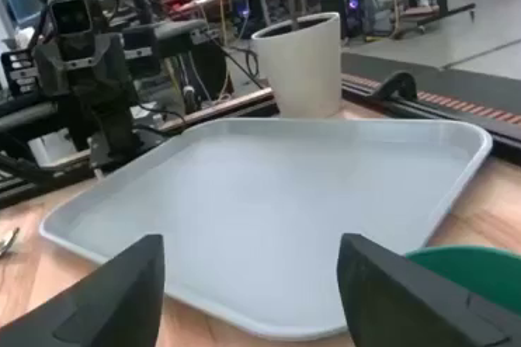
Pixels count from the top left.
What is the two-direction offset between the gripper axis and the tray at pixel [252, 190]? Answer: right: 1.5in, down: 5.9in
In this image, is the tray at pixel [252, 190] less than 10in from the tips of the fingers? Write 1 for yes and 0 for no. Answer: 0
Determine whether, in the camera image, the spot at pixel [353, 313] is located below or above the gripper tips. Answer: below
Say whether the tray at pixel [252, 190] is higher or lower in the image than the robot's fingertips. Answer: higher
